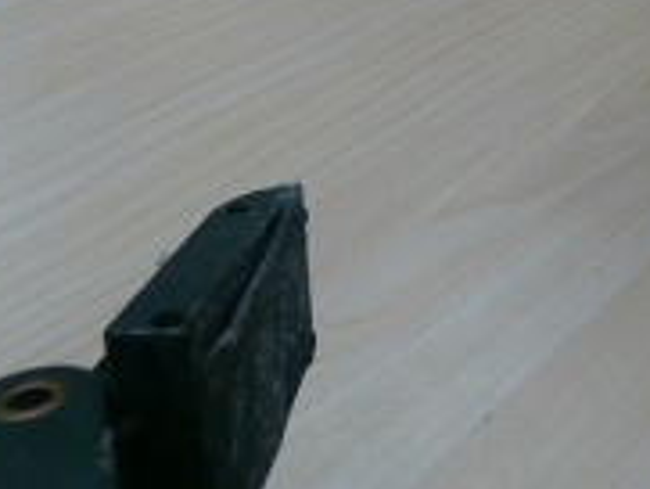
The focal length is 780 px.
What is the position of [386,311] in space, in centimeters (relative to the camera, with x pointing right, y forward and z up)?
(2.3, 28.2, -2.3)

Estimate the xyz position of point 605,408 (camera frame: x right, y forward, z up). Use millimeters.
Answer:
(94, 255, -56)

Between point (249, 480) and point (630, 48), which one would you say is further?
point (630, 48)

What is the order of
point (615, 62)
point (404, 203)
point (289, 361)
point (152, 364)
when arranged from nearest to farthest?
point (152, 364) < point (289, 361) < point (404, 203) < point (615, 62)

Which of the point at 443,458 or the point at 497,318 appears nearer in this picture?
the point at 443,458

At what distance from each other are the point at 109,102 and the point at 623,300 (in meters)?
0.227

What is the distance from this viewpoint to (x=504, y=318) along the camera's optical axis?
278 mm

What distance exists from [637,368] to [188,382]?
0.756 feet

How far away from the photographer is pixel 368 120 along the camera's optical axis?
0.343 meters

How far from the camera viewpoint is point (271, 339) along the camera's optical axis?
0.286ft

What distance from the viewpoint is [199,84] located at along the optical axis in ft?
1.174

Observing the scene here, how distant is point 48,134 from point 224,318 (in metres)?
0.284

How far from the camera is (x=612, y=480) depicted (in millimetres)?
240

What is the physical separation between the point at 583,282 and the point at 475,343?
5.1 cm

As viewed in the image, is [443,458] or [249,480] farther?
[443,458]

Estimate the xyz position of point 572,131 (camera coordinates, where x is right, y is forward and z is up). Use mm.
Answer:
(112, 339, 51)

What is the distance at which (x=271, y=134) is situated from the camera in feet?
1.106

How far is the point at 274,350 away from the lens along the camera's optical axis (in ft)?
0.292

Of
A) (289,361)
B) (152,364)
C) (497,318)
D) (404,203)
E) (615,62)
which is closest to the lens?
(152,364)

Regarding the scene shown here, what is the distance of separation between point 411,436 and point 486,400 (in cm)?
2.8

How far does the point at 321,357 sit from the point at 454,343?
0.046m

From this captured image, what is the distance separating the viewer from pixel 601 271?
29.0cm

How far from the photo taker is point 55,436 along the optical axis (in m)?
0.067
